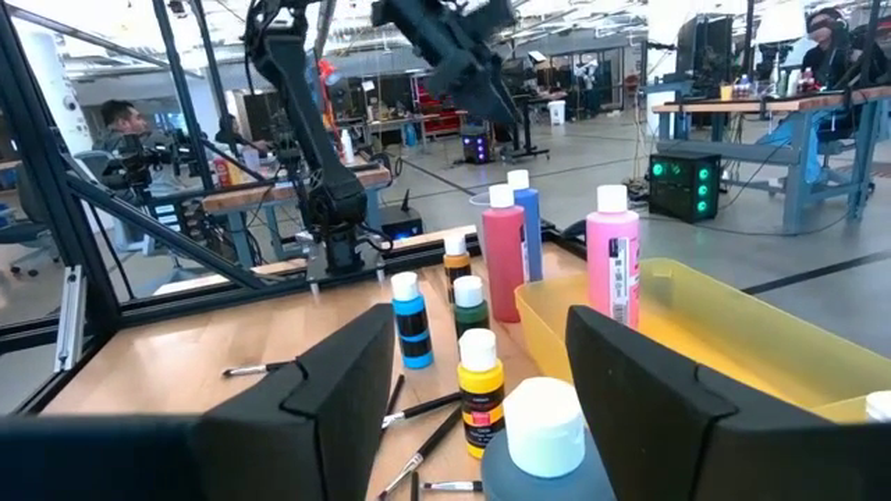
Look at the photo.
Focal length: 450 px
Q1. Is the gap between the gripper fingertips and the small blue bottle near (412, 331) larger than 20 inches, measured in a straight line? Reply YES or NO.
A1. NO

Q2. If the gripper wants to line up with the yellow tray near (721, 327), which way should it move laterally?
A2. right

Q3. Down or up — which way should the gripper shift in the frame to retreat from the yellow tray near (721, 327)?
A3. up

